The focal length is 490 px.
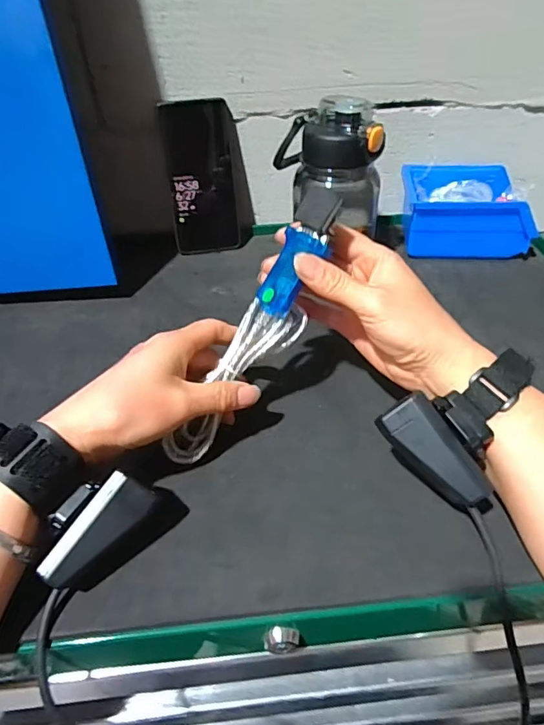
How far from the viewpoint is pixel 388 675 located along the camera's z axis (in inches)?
15.15

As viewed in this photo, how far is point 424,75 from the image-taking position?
0.534 metres

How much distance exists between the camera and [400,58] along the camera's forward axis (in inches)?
20.56

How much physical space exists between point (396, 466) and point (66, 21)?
501 millimetres

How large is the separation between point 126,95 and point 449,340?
0.453 metres

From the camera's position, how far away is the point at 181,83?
515 millimetres

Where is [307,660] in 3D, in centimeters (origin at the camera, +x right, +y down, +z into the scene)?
(2.3, 18.8, 31.1)

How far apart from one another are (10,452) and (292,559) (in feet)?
0.564

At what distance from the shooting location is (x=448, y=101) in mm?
554

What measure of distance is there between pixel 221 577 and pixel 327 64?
0.505m

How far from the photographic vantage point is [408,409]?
288 millimetres

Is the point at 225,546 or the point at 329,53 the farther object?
the point at 329,53

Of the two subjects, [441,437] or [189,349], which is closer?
[441,437]

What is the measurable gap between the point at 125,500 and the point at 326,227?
20.6cm

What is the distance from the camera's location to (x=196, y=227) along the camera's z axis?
775 millimetres

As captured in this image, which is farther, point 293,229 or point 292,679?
point 292,679

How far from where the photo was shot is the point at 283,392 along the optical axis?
41.1cm

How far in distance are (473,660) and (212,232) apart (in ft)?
2.139

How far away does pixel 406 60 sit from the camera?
0.524 metres

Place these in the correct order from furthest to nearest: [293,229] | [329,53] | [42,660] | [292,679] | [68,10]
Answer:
[329,53] → [68,10] → [292,679] → [293,229] → [42,660]

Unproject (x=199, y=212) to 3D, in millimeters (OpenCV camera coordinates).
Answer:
(-113, -235, 772)

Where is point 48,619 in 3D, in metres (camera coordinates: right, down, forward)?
(-0.123, 0.141, 0.270)

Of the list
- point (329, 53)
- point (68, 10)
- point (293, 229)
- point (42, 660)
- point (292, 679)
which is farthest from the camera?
point (329, 53)
